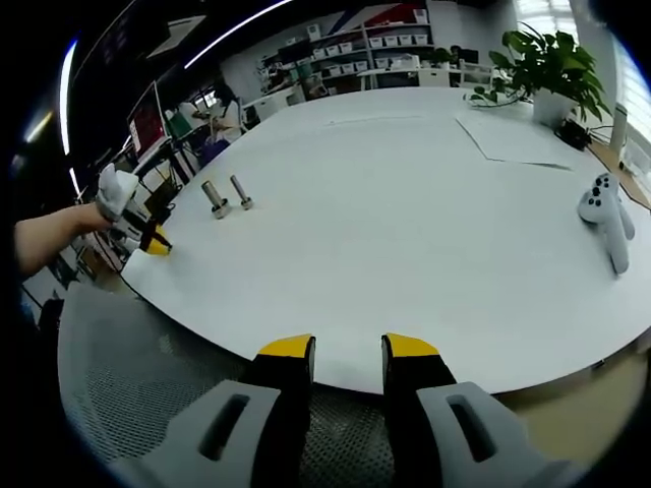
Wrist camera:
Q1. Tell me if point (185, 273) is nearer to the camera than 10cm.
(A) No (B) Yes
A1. A

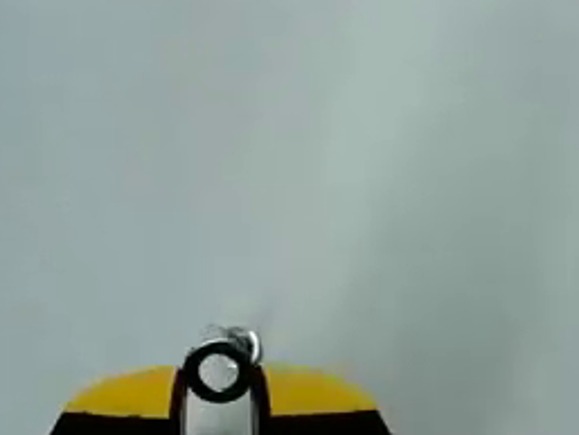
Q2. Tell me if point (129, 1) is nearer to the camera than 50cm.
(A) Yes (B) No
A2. A

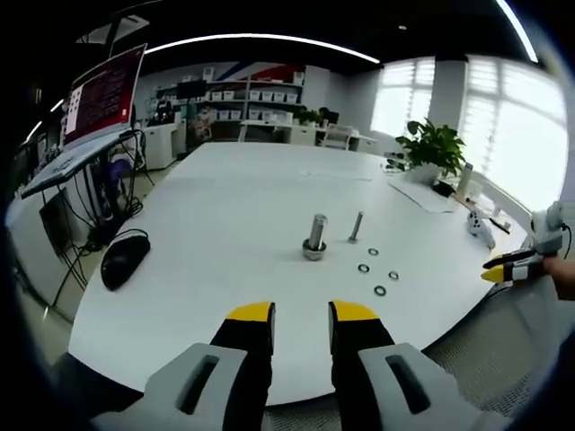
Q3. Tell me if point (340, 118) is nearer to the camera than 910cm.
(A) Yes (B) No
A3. A

